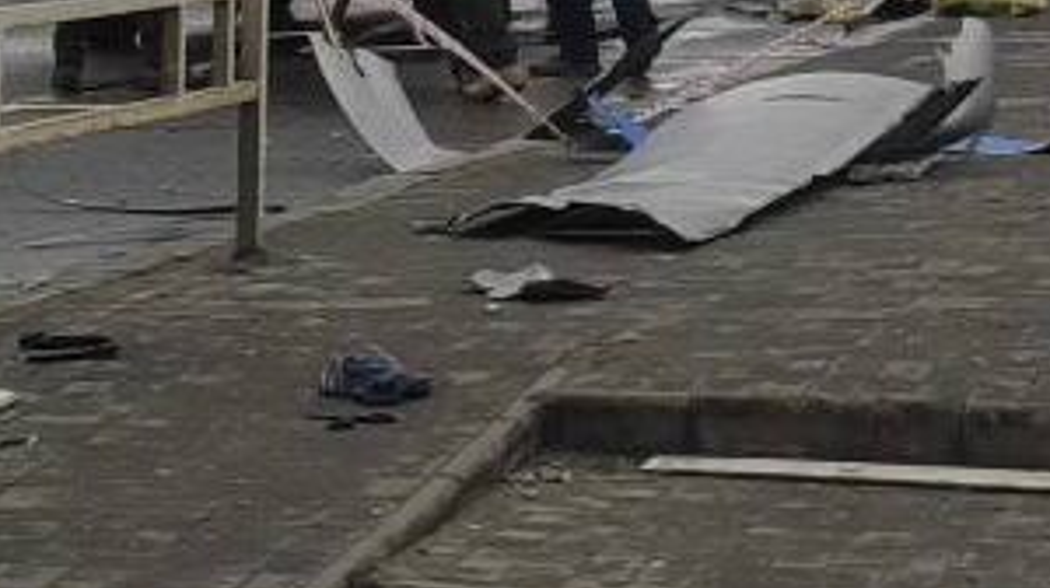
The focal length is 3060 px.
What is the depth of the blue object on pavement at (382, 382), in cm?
641.4
